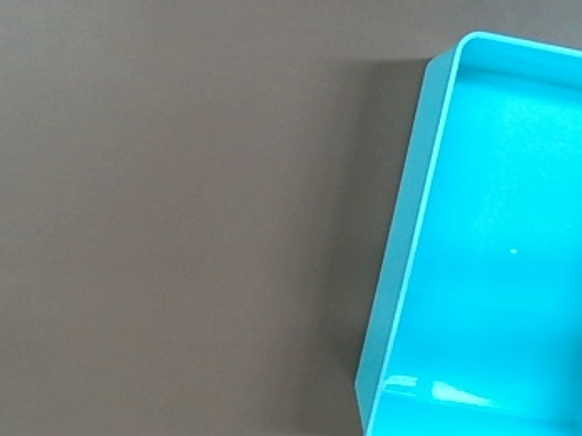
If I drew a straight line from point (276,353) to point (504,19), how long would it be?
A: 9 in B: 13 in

B

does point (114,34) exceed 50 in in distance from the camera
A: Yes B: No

B

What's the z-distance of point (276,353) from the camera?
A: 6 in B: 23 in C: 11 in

B

